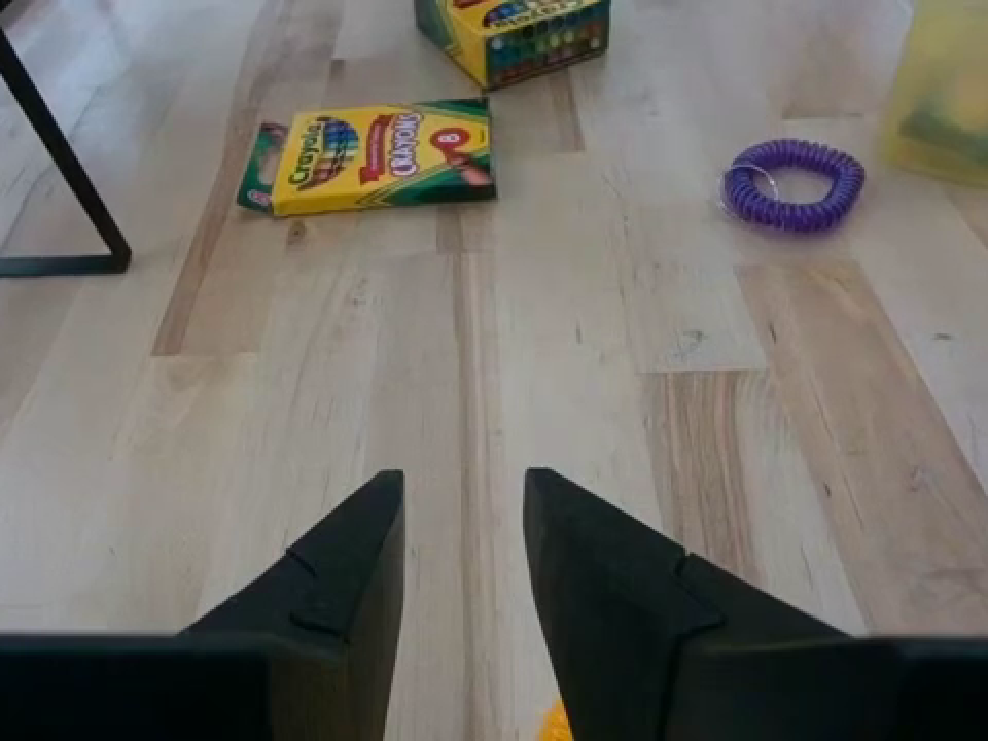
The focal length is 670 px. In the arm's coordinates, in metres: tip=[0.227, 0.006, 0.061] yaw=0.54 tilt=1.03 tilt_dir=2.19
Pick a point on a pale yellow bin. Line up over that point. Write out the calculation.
Pale yellow bin: at (972, 122)
Going straight down, the gripper lands at: (489, 643)
Offset right in the picture ≈ 0.187 m
Offset up in the picture ≈ 0.166 m
Picture right, in the arm's axes = (cos(yaw), sin(yaw)) = (cos(0.54), sin(0.54)) = (0.858, 0.514)
Picture up, in the arm's axes = (-sin(yaw), cos(yaw)) = (-0.514, 0.858)
Move = offset right × picture right + offset up × picture up = 0.187 × (0.858, 0.514) + 0.166 × (-0.514, 0.858) = (0.075, 0.239) m
New position = tip + move = (0.227, 0.006) + (0.075, 0.239) = (0.302, 0.245) m
Distance to move = √(0.075² + 0.239²) = 0.250 m
Lined up already (within 0.02 m)? 0.250 ≥ 0.02, so no
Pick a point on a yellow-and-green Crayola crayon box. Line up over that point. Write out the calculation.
Yellow-and-green Crayola crayon box: at (383, 155)
Going straight down, the gripper lands at: (489, 643)
Offset right in the picture ≈ -0.031 m
Offset up in the picture ≈ 0.211 m
Picture right, in the arm's axes = (cos(yaw), sin(yaw)) = (cos(0.54), sin(0.54)) = (0.858, 0.514)
Picture up, in the arm's axes = (-sin(yaw), cos(yaw)) = (-0.514, 0.858)
Move = offset right × picture right + offset up × picture up = -0.031 × (0.858, 0.514) + 0.211 × (-0.514, 0.858) = (-0.135, 0.165) m
New position = tip + move = (0.227, 0.006) + (-0.135, 0.165) = (0.092, 0.171) m
Distance to move = √((-0.135)² + 0.165²) = 0.213 m
Lined up already (within 0.02 m)? 0.213 ≥ 0.02, so no
